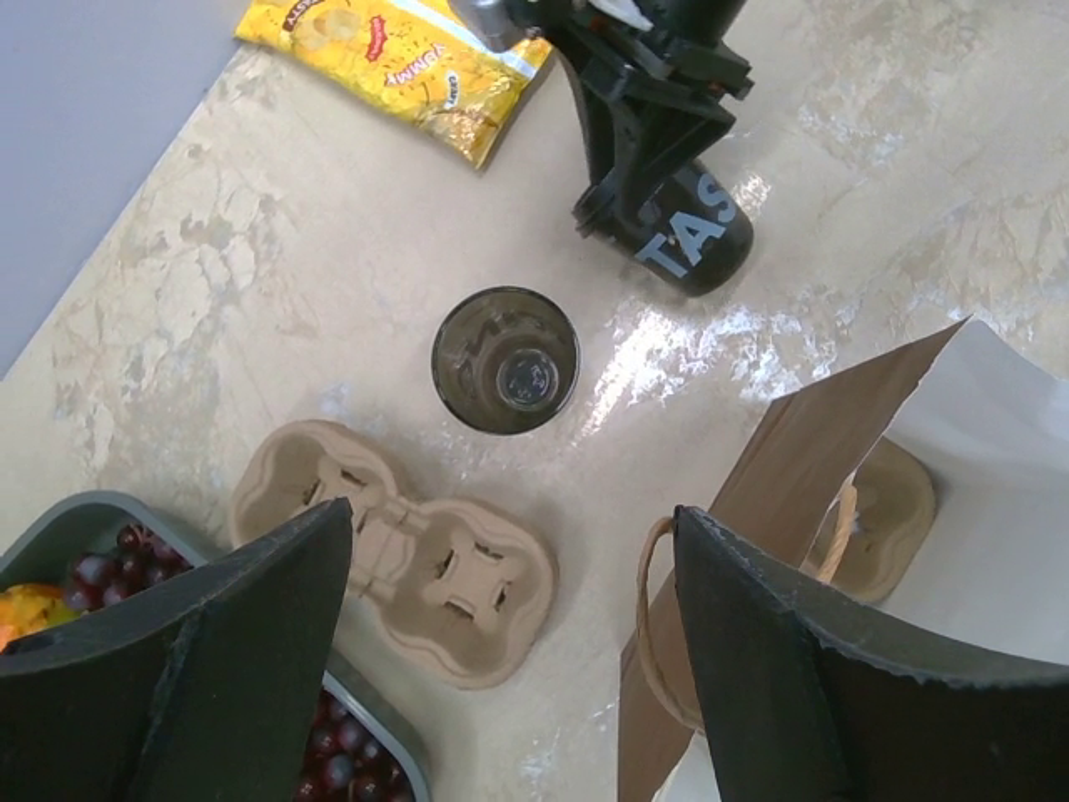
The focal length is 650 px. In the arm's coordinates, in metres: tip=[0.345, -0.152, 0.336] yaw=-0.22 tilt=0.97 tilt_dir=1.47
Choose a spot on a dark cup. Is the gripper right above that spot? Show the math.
Dark cup: at (506, 346)
Spot straight below the gripper: (604, 494)
Offset right in the image ≈ -0.067 m
Offset up in the image ≈ 0.105 m
Image right, in the arm's axes = (cos(yaw), sin(yaw)) = (cos(-0.22), sin(-0.22)) = (0.976, -0.218)
Image up, in the arm's axes = (-sin(yaw), cos(yaw)) = (0.218, 0.976)
Move = offset right × image right + offset up × image up = -0.067 × (0.976, -0.218) + 0.105 × (0.218, 0.976) = (-0.043, 0.117) m
Goal = tip + move = (0.345, -0.152) + (-0.043, 0.117) = (0.302, -0.035) m
Distance to move = √((-0.043)² + 0.117²) = 0.125 m
Lined up (within 0.02 m)? 0.125 ≥ 0.02, so no
